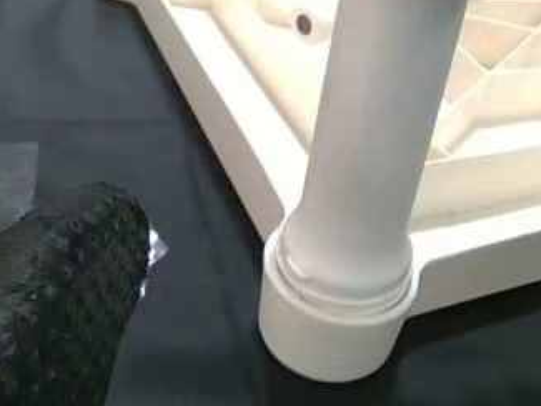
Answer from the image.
1. depth check: the surface at (2, 318) beyond the surface at (367, 180)?
Nope
2. Distance of the surface at (240, 262) from camera < 0.55 metres?
Yep
3. Camera distance of the surface at (65, 95)?
About 0.374 metres
4. If you measured straight from the surface at (65, 95) to the surface at (167, 130) with a ruler, what would you get?
About 0.062 metres
5. Check whether the distance from the camera to the surface at (167, 130) exceeds 0.5 metres.
Nope
6. Looking at this photo, what's the depth of the surface at (163, 388)?
About 0.242 metres
7. Tell me the distance between the surface at (74, 155) and the surface at (367, 180).
About 0.187 metres
